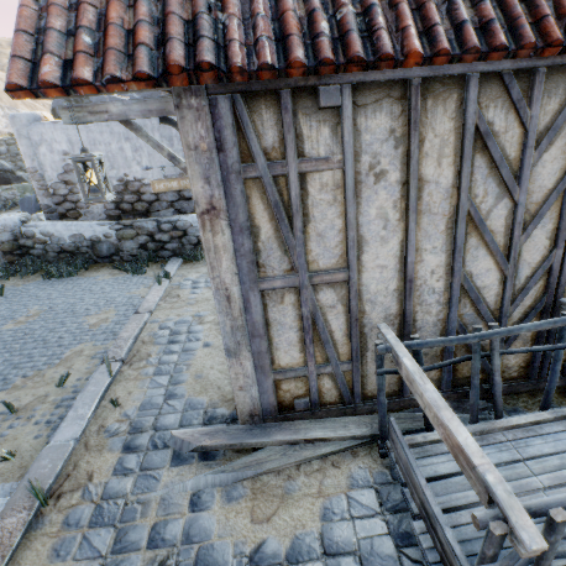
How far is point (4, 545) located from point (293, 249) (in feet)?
9.96

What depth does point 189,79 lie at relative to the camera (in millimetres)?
2619

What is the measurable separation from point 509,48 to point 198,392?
162 inches

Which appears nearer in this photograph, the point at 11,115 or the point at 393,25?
the point at 393,25

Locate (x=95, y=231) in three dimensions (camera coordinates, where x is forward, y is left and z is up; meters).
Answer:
(9.31, 4.16, 1.11)

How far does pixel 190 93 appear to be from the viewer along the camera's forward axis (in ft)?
8.94

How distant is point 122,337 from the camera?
5.78m

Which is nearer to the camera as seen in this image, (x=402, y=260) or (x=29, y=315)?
(x=402, y=260)

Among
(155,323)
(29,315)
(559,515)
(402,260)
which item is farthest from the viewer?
(29,315)

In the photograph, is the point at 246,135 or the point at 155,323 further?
the point at 155,323

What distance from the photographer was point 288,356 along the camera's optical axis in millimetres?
3511

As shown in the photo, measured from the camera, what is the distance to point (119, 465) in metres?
3.57

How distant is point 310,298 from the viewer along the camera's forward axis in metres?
3.28

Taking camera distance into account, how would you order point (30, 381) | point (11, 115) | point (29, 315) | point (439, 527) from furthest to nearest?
point (11, 115)
point (29, 315)
point (30, 381)
point (439, 527)

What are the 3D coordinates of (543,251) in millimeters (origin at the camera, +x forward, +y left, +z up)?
(3240, -2223, 262)

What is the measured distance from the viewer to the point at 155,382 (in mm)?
4738

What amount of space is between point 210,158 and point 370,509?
2804mm

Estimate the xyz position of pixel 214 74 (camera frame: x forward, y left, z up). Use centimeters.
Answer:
(261, 42, 129)

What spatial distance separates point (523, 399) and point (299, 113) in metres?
3.34

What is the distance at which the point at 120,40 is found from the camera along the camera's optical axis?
2665 millimetres

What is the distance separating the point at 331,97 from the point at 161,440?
332 cm

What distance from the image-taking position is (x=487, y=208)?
309 cm

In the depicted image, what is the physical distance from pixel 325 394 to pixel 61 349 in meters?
4.13
